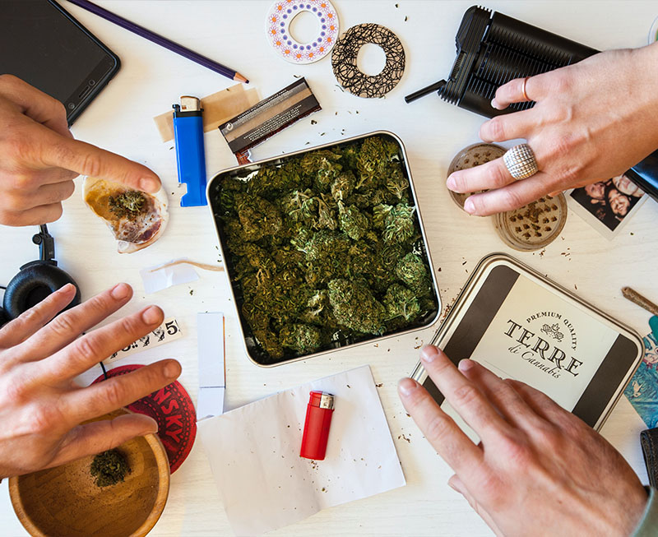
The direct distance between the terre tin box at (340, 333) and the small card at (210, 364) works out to 4.2 inches.
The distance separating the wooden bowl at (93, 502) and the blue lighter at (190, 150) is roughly 10.9 inches.
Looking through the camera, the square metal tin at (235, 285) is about 17.9 inches away.
